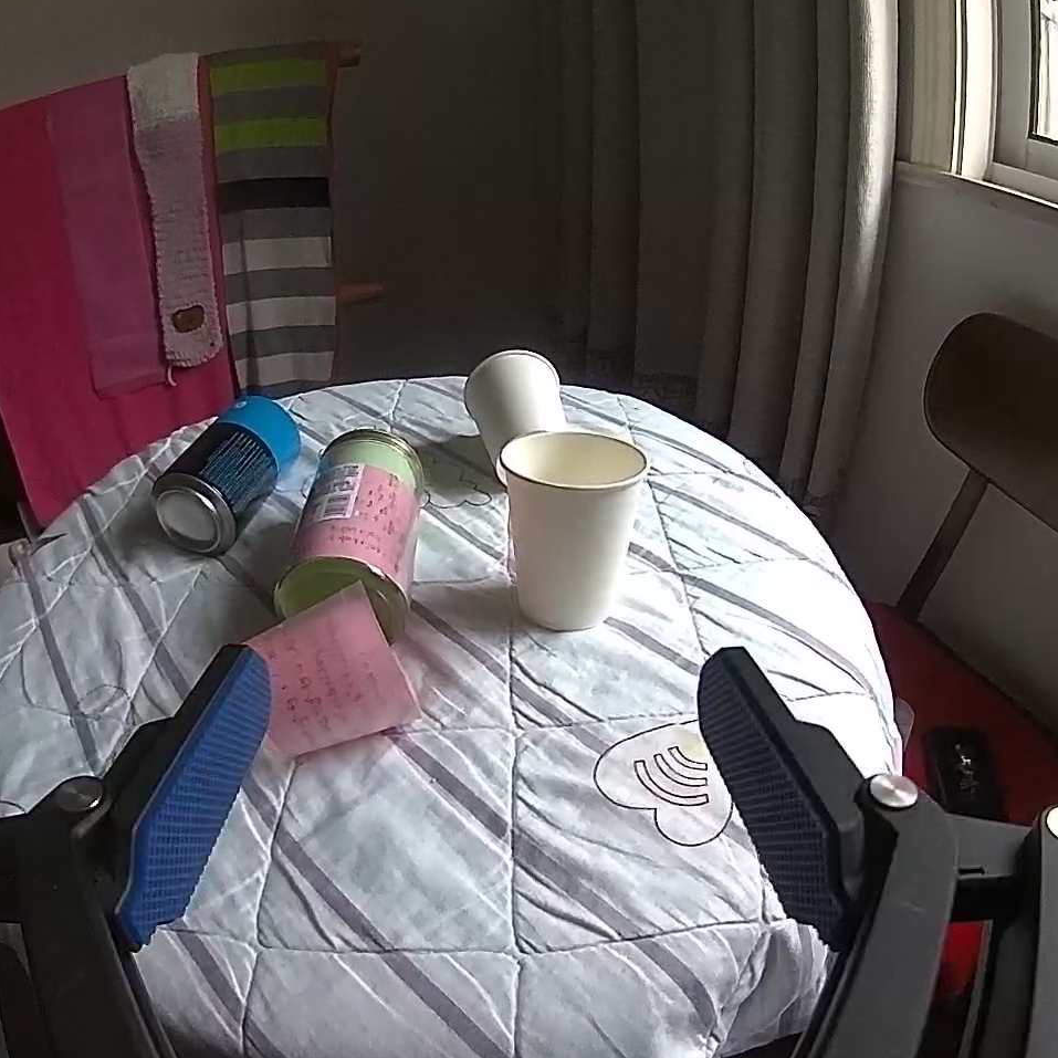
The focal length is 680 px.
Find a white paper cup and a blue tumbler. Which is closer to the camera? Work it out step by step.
White paper cup: pixel (551, 504), depth: about 31.1 cm
Blue tumbler: pixel (238, 459), depth: about 42.2 cm
Compare the depths: 31.1 < 42.2
Closer: white paper cup
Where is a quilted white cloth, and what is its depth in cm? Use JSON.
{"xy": [502, 923], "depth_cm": 21.2}
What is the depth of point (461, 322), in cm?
167.1
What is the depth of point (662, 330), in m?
1.193
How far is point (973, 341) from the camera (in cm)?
60.2
